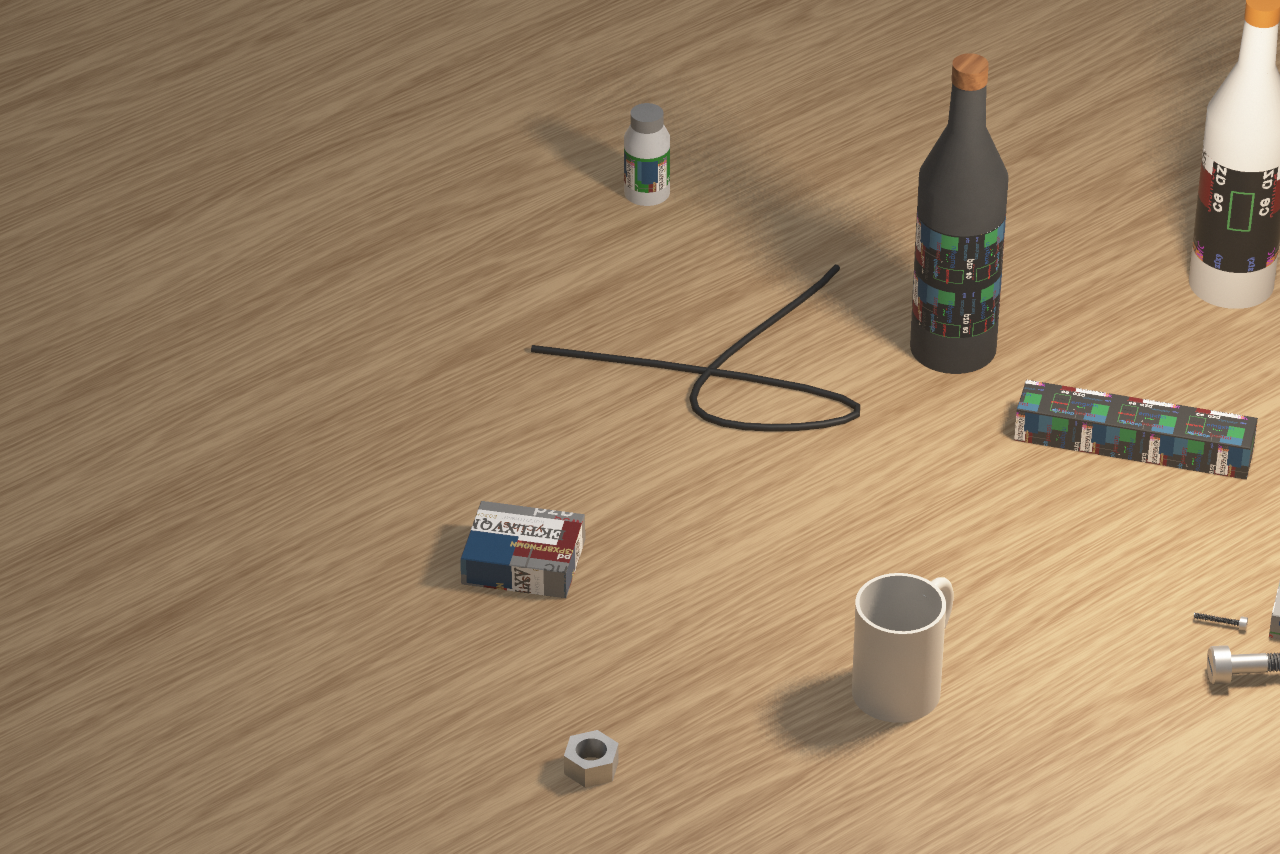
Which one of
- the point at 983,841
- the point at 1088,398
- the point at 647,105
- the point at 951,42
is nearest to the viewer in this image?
the point at 983,841

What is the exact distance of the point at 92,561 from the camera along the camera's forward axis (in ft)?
10.860

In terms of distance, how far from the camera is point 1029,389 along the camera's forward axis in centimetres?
342.3

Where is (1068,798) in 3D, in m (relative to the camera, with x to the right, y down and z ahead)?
(0.331, 0.287, 3.096)

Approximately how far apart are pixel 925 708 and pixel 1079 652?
0.485 feet

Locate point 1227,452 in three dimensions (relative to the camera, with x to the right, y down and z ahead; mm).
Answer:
(494, 21, 3372)

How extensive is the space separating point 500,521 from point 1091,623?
0.490m

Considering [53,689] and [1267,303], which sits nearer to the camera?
[53,689]

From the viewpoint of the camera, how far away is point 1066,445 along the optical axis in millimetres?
3414

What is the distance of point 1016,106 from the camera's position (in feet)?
12.487

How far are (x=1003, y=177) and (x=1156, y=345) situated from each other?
0.796ft

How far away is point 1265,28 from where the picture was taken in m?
3.404

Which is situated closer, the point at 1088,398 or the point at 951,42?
the point at 1088,398

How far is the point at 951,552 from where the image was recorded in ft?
10.880

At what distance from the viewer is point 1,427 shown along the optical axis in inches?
135.56

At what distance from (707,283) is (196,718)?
2.278ft

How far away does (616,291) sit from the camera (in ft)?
11.770
